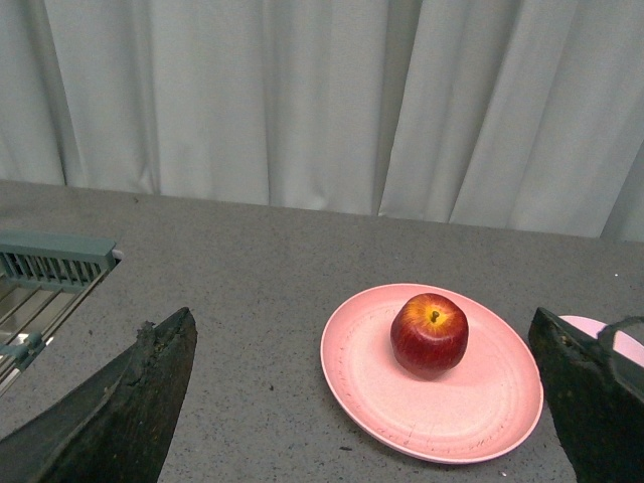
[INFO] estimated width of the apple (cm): 7
